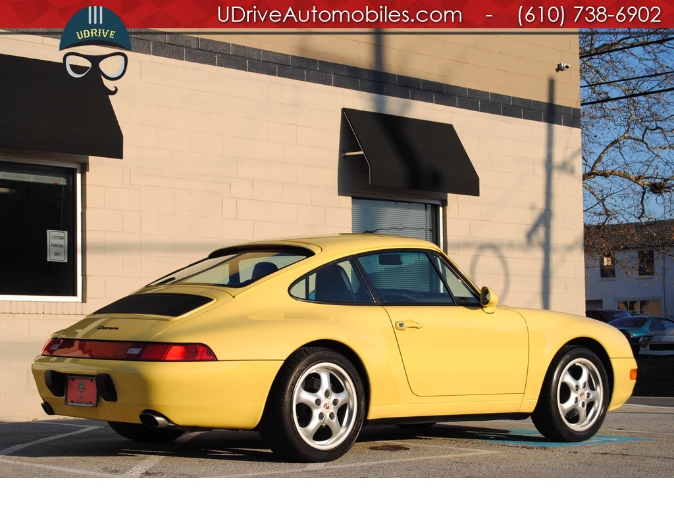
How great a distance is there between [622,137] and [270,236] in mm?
17870

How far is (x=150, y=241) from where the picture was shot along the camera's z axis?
1159cm

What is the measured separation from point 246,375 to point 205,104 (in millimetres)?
7253

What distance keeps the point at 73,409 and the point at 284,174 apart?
7269 mm

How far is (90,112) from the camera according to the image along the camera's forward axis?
35.6ft

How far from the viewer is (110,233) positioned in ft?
37.0

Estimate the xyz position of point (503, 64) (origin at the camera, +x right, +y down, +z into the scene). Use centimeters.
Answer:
(266, -302, 1552)

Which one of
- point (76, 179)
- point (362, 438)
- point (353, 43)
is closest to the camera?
point (362, 438)

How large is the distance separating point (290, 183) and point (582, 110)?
1754cm

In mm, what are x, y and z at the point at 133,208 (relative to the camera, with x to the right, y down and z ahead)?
(-2400, -525, 11461)

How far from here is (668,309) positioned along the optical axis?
195 feet

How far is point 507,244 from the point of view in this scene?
49.9 feet

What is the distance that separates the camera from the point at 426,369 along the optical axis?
6.40m

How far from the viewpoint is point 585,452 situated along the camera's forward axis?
6465 mm

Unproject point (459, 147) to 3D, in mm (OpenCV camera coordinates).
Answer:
(1836, -1570, 14508)

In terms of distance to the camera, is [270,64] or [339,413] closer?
[339,413]

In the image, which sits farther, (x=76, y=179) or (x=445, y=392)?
(x=76, y=179)

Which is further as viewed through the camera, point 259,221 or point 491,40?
point 491,40

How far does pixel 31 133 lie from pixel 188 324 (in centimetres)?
547

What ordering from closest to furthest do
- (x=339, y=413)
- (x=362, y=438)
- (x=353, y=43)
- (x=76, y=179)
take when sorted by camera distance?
(x=339, y=413) → (x=362, y=438) → (x=76, y=179) → (x=353, y=43)

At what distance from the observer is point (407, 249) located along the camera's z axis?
6.86 m

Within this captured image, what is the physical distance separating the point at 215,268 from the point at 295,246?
1.96ft

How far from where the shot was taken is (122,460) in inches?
234
